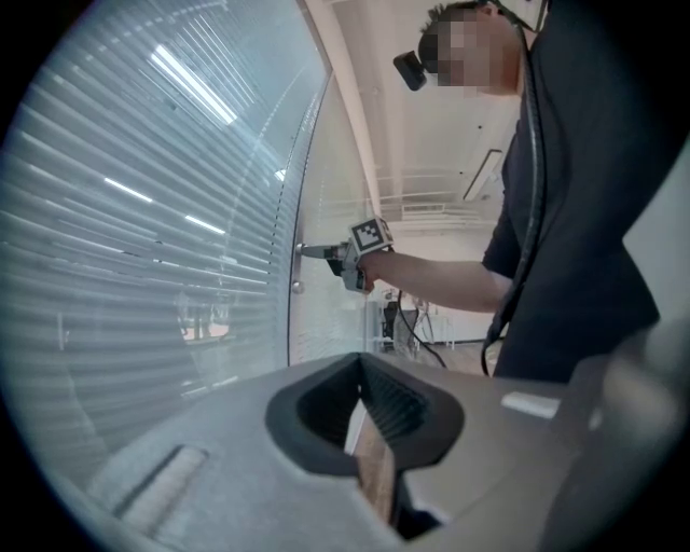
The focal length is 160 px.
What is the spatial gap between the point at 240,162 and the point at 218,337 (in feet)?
1.034

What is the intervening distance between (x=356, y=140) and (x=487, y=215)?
3.519m

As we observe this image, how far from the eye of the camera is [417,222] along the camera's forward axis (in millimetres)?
3211

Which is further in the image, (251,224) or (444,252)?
(444,252)

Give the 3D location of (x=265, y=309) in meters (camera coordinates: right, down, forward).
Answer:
(-0.172, 0.077, 0.312)

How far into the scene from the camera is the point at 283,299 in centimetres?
35.5

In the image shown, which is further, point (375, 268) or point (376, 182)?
point (376, 182)

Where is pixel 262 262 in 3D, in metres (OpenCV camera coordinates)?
(-0.176, -0.021, 0.310)

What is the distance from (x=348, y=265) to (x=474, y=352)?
12.097 feet

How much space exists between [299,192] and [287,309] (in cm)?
31.0

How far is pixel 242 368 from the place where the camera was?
0.240 meters

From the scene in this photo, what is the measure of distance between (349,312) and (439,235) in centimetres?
362.1

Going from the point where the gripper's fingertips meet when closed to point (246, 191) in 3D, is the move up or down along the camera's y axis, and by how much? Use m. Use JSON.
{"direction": "up", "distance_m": 0.209}

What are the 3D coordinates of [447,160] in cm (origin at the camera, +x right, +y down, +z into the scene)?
(171.1, -194.5, 222.3)

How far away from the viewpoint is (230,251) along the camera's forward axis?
0.785ft

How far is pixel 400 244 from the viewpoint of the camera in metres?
3.730

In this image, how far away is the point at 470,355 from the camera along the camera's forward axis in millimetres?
2474

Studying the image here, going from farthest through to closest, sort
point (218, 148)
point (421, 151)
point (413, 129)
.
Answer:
point (421, 151), point (413, 129), point (218, 148)

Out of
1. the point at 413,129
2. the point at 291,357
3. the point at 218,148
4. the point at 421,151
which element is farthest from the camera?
the point at 421,151

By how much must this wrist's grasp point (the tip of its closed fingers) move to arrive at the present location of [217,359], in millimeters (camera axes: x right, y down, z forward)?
(-216, 85, 89)

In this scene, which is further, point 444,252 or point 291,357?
point 444,252

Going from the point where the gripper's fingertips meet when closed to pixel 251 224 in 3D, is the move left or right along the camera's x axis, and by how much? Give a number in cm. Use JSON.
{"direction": "left", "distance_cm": 19.5}

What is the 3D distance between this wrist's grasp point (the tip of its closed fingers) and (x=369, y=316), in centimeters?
150.0

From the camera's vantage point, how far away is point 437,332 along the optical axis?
300.7 cm

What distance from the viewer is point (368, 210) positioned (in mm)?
1663

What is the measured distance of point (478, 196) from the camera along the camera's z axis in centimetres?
242.1

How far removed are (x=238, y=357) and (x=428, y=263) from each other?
0.396 metres
